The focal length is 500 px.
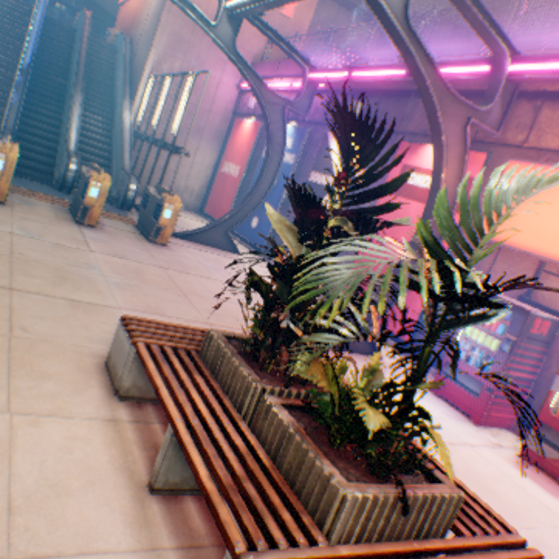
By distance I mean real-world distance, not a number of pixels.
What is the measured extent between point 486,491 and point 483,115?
6.53 meters

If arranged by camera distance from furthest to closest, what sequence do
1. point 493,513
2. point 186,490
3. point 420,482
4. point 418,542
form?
point 493,513 > point 186,490 > point 420,482 > point 418,542

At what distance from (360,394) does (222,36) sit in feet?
41.5

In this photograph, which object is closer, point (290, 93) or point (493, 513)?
point (493, 513)

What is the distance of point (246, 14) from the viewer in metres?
12.5

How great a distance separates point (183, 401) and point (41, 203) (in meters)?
10.4

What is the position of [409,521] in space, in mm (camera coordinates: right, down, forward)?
(878, 1640, 3556)

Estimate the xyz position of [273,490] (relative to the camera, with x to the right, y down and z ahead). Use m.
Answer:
(-0.05, 1.40, 3.42)

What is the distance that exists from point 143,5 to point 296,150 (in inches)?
528

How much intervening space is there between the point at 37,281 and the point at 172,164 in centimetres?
1526

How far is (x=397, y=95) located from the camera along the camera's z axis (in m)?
13.0

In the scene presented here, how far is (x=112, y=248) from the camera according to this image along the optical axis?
1066 centimetres

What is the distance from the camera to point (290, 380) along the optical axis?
4199mm

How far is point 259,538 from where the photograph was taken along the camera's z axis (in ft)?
9.61

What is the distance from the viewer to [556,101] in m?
9.37

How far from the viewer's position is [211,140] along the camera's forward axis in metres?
21.9

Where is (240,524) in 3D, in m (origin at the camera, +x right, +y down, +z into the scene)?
(-0.24, 1.45, 3.04)

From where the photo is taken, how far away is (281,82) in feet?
60.0

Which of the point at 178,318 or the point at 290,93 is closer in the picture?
the point at 178,318

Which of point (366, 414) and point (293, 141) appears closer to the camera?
point (366, 414)

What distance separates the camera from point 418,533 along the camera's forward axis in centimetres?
368

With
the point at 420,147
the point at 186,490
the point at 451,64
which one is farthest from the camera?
the point at 420,147

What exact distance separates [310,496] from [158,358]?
78.2 inches
